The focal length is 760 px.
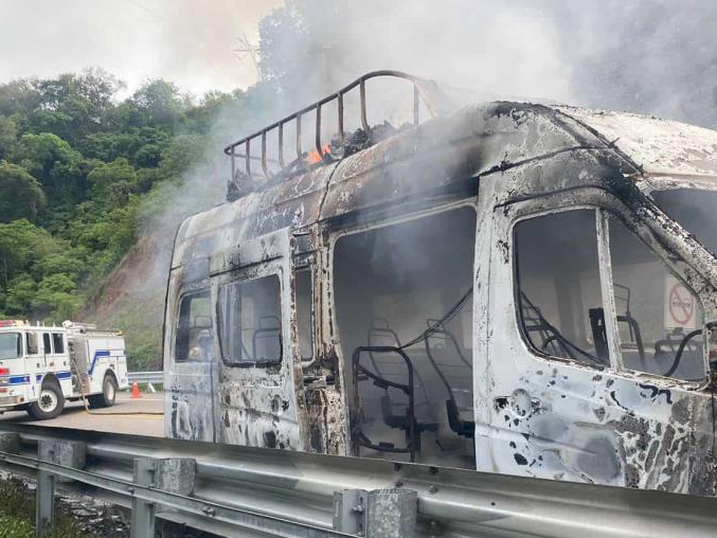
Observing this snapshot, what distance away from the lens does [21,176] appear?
49.0 meters

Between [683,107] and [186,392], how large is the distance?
1408cm

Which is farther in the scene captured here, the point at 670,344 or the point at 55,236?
the point at 55,236

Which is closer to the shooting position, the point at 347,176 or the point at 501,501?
the point at 501,501

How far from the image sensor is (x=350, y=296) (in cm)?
637

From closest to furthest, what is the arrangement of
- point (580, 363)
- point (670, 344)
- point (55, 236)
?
point (580, 363)
point (670, 344)
point (55, 236)

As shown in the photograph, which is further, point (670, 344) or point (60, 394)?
point (60, 394)

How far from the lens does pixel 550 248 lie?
14.9 feet

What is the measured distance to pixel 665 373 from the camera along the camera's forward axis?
360 cm

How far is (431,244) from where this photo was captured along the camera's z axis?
572 cm

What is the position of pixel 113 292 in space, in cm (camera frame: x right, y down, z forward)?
(-1209, 118, 3741)

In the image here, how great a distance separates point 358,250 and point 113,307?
108 feet

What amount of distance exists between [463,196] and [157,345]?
27.0 meters

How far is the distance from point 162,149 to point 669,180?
153 feet

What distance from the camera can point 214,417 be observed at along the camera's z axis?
20.4 feet

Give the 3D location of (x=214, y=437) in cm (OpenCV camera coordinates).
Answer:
(-118, 138, 620)

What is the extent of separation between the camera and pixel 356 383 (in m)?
5.23

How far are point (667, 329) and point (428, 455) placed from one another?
97.6 inches

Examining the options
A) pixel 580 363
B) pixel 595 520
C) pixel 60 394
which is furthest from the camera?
pixel 60 394

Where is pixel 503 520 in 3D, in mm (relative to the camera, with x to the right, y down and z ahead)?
(454, 787, 2377)

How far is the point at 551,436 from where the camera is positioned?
11.1 ft

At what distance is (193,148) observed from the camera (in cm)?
4007

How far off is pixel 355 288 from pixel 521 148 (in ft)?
9.17
